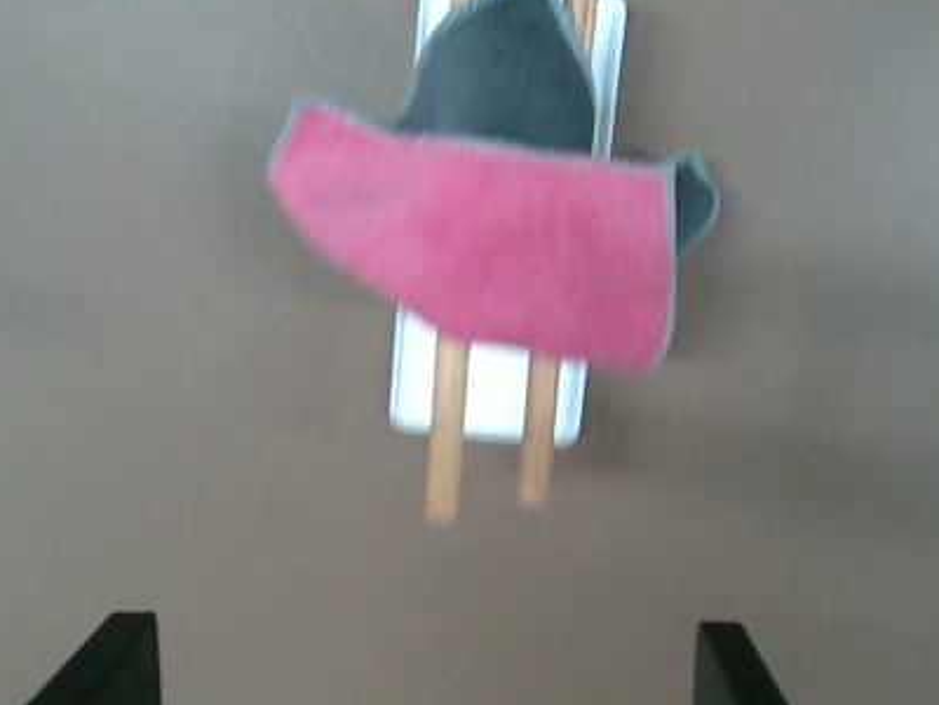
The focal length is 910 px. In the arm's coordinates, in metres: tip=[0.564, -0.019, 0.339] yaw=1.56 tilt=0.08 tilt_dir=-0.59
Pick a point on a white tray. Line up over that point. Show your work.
White tray: at (496, 370)
Spot straight below the gripper: (494, 339)
Gap right in the image ~ 0.001 m
Gap up in the image ~ -0.016 m
Image right, in the arm's axes = (cos(yaw), sin(yaw)) = (cos(1.56), sin(1.56)) = (0.011, 1.000)
Image up, in the arm's axes = (-sin(yaw), cos(yaw)) = (-1.000, 0.011)
Move = gap right * image right + gap up * image up = 0.001 * (0.011, 1.000) + (-0.016) * (-1.000, 0.011) = (0.016, 0.001) m
Target = tip + move = (0.564, -0.019) + (0.016, 0.001) = (0.580, -0.018) m
Length of the move = sqrt(0.016**2 + 0.001**2) = 0.016 m
Lined up already (within 0.02 m)? 0.016 < 0.02, so yes
